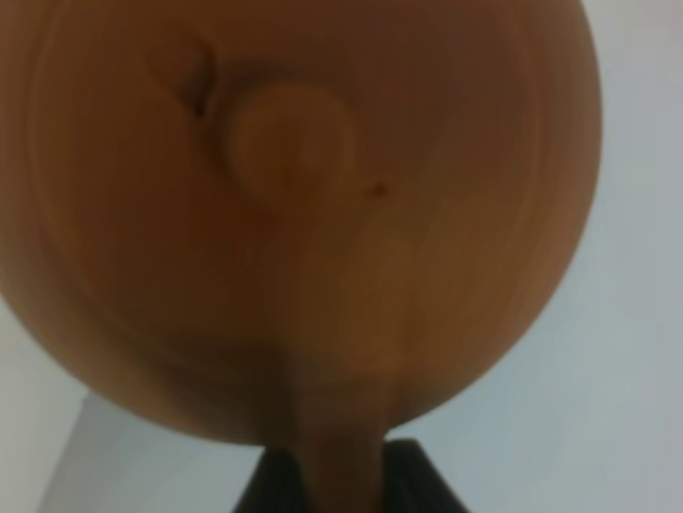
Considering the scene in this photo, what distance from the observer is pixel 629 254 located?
0.243m

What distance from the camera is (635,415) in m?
0.256

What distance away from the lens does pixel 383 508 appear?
0.347ft

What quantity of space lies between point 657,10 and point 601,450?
130mm

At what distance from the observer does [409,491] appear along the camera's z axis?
98 mm

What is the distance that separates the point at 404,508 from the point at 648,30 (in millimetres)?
175

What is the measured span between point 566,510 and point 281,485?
192 millimetres

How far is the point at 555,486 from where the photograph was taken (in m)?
0.265

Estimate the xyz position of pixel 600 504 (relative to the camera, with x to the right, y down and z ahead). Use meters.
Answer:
(0.082, 0.078, 0.265)

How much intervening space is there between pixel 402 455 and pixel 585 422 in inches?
6.49

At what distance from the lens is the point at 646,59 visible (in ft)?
0.745

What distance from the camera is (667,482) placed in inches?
10.23

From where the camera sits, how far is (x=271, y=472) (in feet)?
0.341

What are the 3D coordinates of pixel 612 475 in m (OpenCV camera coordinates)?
(0.085, 0.069, 0.262)

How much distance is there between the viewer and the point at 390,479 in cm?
10.2

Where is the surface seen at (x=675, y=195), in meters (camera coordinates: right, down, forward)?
(0.093, -0.017, 0.237)
